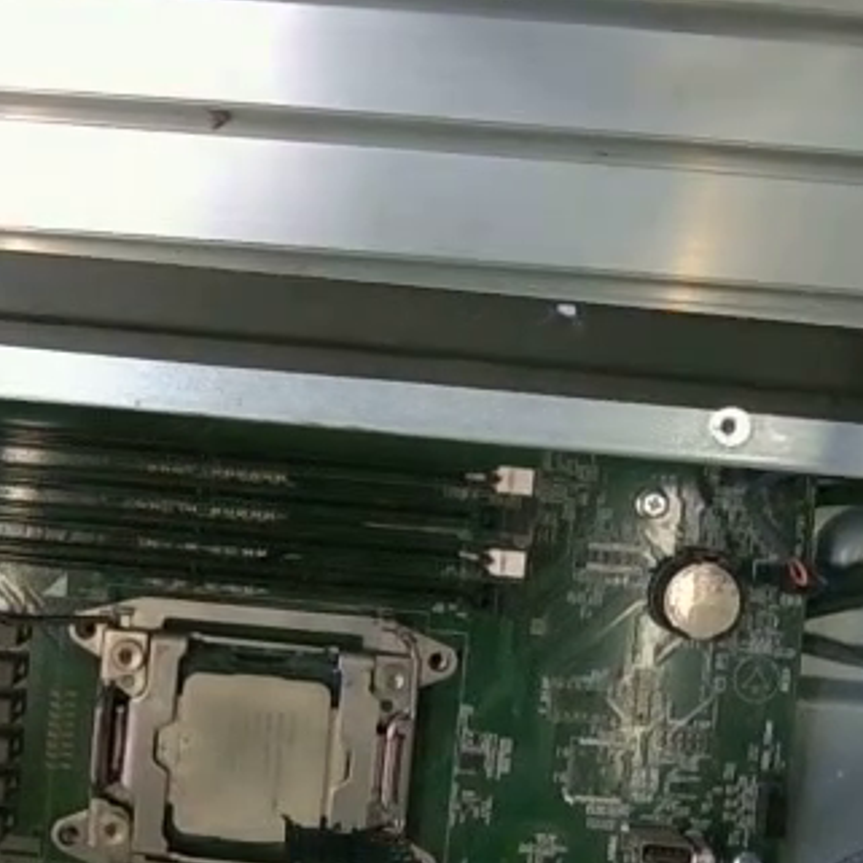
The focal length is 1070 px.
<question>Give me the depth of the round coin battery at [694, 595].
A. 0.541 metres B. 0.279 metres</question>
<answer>B</answer>
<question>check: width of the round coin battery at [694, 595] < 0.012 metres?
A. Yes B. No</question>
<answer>B</answer>
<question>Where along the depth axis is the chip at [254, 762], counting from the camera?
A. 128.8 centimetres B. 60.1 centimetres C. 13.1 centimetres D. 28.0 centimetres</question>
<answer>D</answer>
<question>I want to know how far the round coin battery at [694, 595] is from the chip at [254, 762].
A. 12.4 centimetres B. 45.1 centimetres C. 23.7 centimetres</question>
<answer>A</answer>
